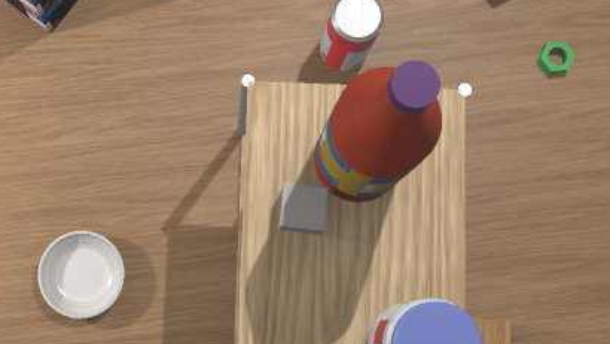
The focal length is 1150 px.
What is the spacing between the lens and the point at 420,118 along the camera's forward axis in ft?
2.539

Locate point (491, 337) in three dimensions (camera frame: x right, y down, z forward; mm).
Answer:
(187, 166, 1194)

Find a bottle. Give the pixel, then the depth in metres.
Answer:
(380,130), 0.779 metres

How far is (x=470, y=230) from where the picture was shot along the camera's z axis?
4.140 ft

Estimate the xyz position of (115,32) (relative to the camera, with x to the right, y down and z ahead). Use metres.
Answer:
(-0.212, -0.156, 1.264)

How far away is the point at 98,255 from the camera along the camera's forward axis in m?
1.224

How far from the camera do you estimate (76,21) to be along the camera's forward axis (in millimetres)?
1262

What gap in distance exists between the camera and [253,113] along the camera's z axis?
1006 mm

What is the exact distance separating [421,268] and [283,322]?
127mm

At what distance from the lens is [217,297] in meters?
1.231

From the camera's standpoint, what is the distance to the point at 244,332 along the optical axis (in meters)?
0.979

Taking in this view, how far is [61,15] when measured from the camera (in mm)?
1249

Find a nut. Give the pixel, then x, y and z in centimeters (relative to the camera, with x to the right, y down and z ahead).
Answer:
(564, 54), at (28.3, -13.0, 128.6)
